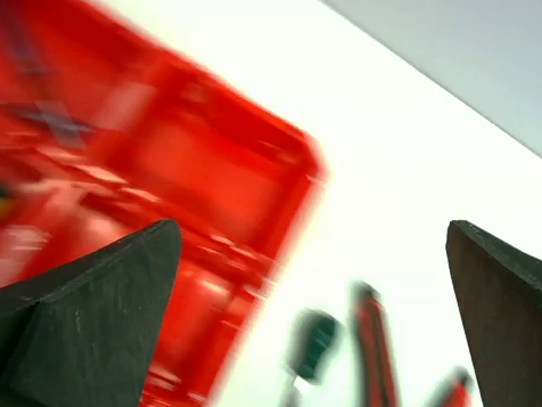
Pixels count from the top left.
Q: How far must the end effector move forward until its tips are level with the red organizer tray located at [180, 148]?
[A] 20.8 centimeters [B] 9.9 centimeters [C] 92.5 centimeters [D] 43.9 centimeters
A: [A]
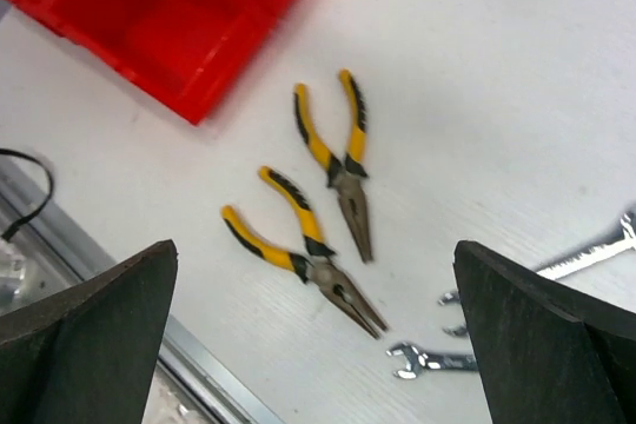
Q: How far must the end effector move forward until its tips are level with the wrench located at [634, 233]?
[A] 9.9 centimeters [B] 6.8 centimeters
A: [A]
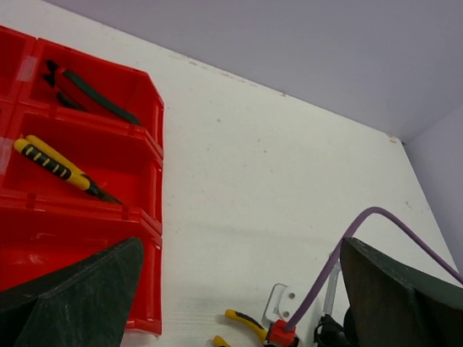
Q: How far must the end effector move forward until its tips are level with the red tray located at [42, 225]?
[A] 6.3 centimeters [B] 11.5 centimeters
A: [B]
